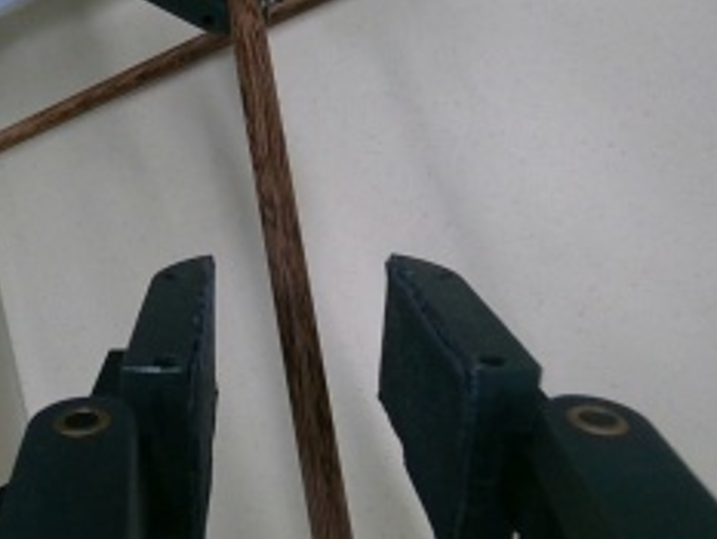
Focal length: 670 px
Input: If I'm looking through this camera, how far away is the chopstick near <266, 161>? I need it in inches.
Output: The distance between the lens and the chopstick near <266, 161> is 4.8 inches.
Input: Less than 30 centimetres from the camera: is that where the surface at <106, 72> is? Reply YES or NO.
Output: YES.
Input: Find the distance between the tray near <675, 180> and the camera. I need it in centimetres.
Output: The tray near <675, 180> sits 18.1 centimetres from the camera.
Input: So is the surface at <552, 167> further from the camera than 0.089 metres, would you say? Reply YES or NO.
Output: YES.
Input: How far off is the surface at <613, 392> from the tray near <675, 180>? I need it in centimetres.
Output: The actual distance between the tray near <675, 180> and the surface at <613, 392> is close to 5.6 centimetres.
